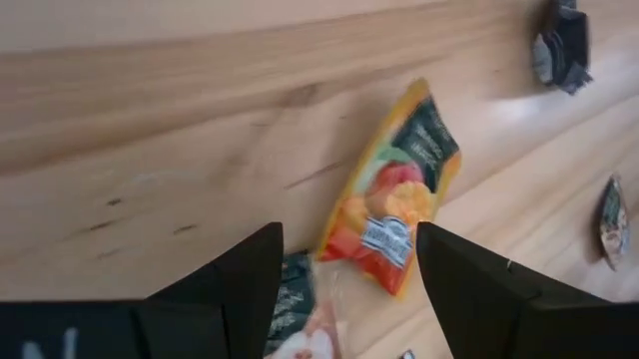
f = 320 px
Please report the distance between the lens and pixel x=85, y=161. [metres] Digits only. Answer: 0.078
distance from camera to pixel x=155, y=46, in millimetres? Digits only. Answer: 83
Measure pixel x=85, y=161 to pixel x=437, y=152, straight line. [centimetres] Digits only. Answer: 12.5
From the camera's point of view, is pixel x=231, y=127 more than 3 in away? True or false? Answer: True
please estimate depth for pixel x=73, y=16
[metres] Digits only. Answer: 0.073
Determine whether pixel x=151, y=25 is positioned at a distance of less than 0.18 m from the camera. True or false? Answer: True
